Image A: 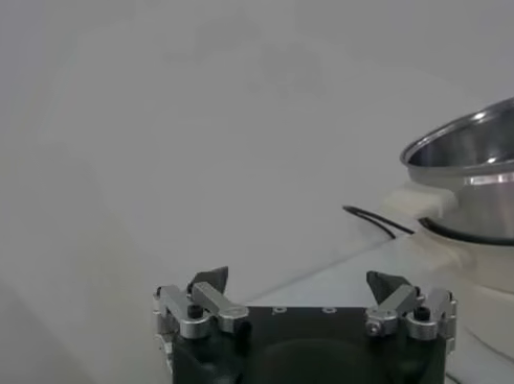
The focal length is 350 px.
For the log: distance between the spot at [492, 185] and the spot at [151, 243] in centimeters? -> around 54.0 centimetres
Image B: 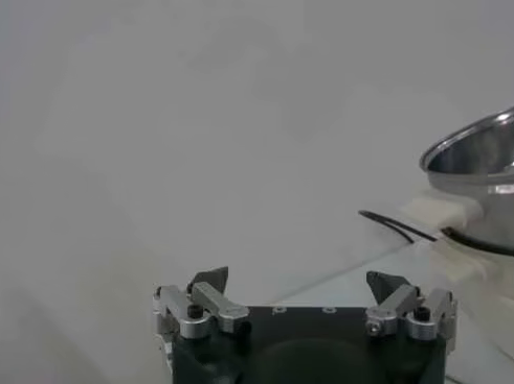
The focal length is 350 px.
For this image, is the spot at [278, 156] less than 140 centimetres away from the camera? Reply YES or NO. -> YES
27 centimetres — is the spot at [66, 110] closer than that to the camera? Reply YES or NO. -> NO
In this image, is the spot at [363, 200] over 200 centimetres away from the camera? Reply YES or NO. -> NO
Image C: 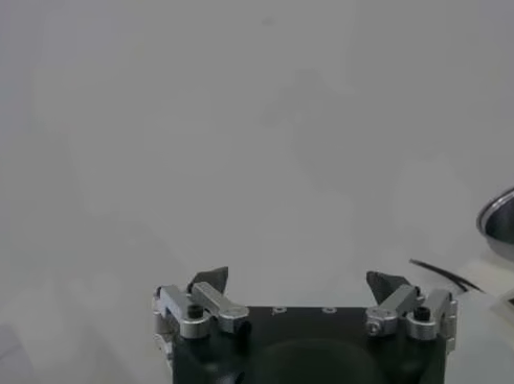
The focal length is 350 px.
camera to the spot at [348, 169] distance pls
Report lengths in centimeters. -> around 62.8 centimetres
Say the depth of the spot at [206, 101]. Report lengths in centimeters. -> around 62.9 centimetres
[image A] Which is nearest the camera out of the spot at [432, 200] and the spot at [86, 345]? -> the spot at [432, 200]
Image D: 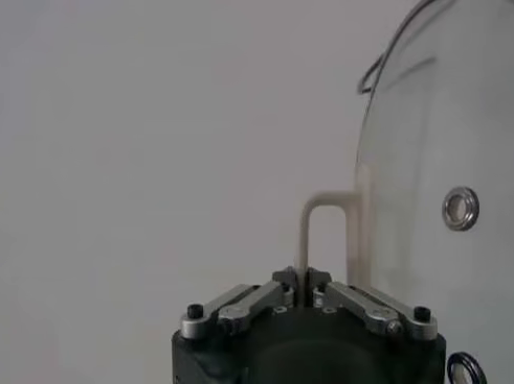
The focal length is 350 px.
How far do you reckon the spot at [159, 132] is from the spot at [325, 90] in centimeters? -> around 27.5 centimetres
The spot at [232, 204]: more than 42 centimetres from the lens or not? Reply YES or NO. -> YES
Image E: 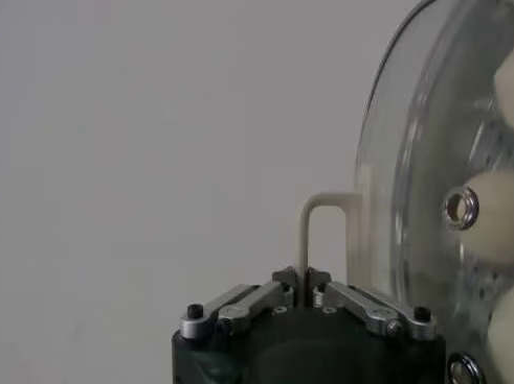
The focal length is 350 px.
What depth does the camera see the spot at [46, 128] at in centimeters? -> around 56.4 centimetres
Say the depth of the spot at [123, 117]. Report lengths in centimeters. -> around 56.2 centimetres
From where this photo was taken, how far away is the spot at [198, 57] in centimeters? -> around 57.5 centimetres
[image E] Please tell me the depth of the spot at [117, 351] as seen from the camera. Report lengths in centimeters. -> around 51.4 centimetres
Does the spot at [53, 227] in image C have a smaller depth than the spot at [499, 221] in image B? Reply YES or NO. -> NO
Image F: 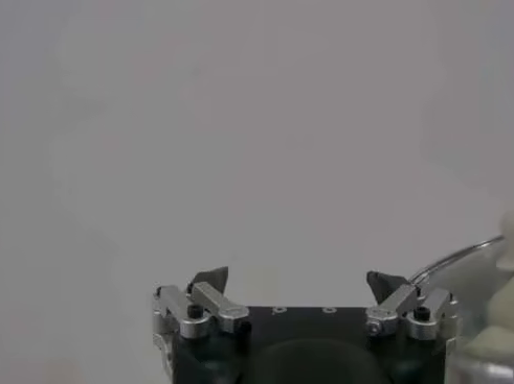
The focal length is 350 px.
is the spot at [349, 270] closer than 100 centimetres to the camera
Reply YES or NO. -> YES
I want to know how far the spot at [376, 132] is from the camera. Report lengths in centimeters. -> around 59.7 centimetres
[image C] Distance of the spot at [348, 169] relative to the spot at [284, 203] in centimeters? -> around 13.2 centimetres
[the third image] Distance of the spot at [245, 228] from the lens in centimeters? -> around 64.5 centimetres
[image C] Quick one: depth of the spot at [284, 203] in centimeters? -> around 63.8 centimetres
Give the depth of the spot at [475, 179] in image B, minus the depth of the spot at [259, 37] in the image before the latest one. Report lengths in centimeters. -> -30.4 centimetres
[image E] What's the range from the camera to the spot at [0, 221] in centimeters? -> around 55.2 centimetres
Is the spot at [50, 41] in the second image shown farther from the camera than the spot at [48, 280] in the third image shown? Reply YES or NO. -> NO
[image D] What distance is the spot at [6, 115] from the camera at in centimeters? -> around 58.6 centimetres
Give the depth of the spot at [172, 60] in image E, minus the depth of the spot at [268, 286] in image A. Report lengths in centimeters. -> -11.2 centimetres
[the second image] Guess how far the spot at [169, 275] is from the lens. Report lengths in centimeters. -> around 64.2 centimetres
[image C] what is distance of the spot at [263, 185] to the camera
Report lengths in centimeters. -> around 63.6 centimetres
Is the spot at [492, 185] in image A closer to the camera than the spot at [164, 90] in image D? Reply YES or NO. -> YES
